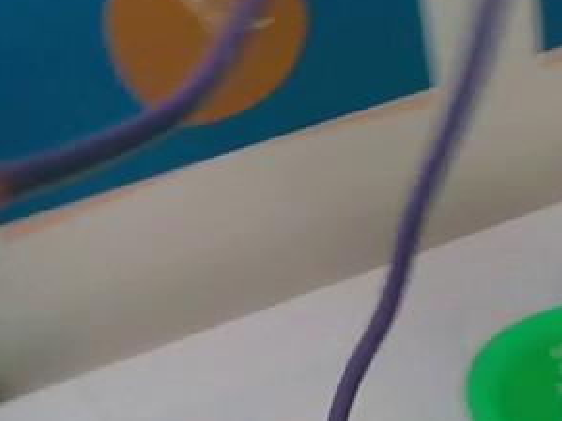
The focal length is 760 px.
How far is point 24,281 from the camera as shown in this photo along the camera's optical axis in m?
0.675

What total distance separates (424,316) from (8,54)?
382 mm

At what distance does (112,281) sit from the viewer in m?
0.696

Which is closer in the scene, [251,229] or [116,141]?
[116,141]

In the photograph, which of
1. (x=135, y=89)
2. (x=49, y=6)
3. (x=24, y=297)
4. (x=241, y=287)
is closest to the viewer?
(x=49, y=6)

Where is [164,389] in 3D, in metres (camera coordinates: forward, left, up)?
(0.608, 0.094, -0.145)

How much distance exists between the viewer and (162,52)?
633mm

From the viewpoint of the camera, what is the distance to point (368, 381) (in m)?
0.552

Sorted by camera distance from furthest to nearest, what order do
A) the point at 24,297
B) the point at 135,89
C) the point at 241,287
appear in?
the point at 241,287
the point at 24,297
the point at 135,89

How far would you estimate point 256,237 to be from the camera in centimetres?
71.5

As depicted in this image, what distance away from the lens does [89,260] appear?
68.2 centimetres

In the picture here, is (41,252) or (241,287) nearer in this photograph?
(41,252)

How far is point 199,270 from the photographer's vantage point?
714 mm

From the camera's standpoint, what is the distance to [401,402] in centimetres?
52.4

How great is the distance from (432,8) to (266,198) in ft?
0.732

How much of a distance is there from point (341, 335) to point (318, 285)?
0.141m

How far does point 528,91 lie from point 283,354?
13.96 inches

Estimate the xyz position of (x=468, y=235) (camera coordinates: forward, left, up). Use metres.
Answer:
(0.775, -0.195, -0.026)

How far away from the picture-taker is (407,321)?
609mm

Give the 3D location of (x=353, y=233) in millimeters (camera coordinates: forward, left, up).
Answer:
(740, -71, -24)

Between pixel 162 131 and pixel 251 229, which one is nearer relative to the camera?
pixel 162 131

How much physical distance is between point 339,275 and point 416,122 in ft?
0.550

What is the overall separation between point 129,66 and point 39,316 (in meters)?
0.239
